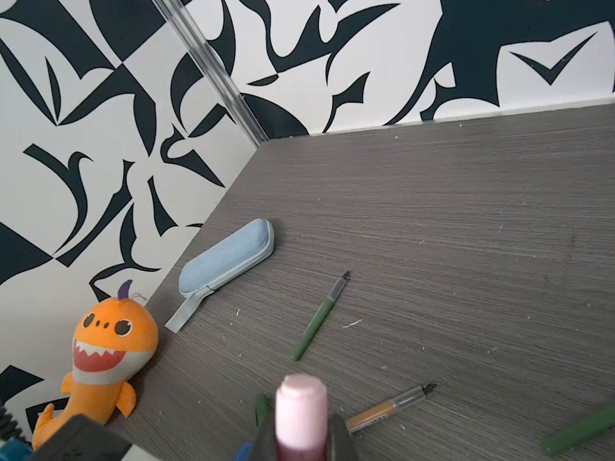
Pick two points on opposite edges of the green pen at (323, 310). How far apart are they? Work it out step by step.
Physical size: about 12.1 cm
Edge pixels: (293, 360), (347, 271)
Apparent size = sqrt((347 - 293)^2 + (360 - 271)^2) = 104 px
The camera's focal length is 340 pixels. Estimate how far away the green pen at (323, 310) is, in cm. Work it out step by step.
Depth = focal length * physical size / apparent size = 340 * 12.1 / 104 = 39.6 cm
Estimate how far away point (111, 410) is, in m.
0.498
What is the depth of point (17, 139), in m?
0.530
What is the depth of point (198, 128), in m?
0.743
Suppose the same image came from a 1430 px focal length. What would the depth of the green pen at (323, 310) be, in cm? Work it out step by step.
Depth = focal length * physical size / apparent size = 1430 * 12.1 / 104 = 166.4 cm
